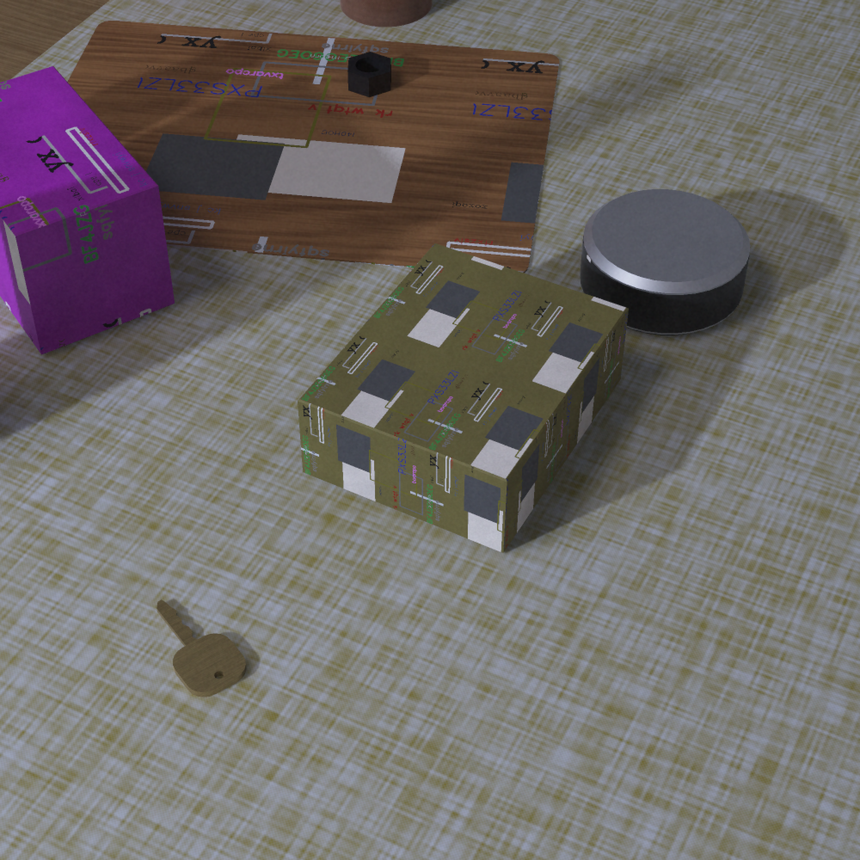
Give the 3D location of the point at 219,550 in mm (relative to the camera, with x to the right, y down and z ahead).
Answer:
(-94, 54, 729)

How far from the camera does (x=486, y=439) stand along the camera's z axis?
71.2 centimetres

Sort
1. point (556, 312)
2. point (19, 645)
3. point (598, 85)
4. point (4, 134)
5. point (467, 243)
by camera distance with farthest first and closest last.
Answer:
point (598, 85), point (467, 243), point (4, 134), point (556, 312), point (19, 645)

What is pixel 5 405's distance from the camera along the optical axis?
795mm

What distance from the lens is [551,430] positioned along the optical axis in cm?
72.9

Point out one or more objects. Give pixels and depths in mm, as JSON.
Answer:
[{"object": "can", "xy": [666, 260], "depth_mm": 821}, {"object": "box", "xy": [463, 395], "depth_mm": 732}]

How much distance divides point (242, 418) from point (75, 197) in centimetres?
13.3

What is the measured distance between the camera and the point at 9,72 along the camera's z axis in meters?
2.718

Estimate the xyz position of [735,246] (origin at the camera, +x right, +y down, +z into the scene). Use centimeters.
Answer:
(15.5, -9.3, 82.9)

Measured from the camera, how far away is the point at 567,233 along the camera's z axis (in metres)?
0.893

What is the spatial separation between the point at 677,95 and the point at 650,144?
56 millimetres

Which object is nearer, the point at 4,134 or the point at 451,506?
the point at 451,506

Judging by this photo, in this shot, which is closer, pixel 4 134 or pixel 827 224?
pixel 4 134

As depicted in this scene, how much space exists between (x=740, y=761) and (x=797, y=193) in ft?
1.265

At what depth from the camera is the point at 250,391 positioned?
80.3 centimetres

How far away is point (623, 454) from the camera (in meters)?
0.772

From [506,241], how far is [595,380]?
0.483ft

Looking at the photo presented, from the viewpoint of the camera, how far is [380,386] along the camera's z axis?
0.736 metres
